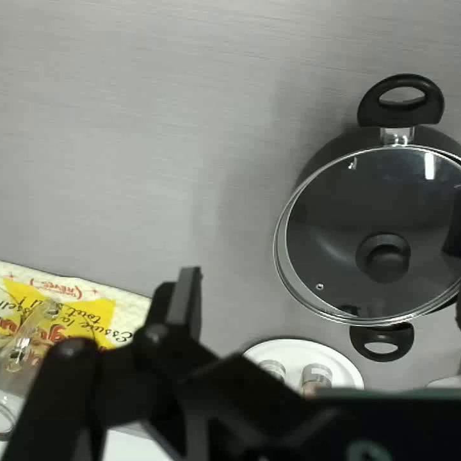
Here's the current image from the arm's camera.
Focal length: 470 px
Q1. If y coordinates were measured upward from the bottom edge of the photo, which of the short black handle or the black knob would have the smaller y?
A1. The black knob

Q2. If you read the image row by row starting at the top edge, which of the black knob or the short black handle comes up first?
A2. The short black handle

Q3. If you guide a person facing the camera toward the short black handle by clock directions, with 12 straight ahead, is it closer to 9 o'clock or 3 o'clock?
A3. 9 o'clock

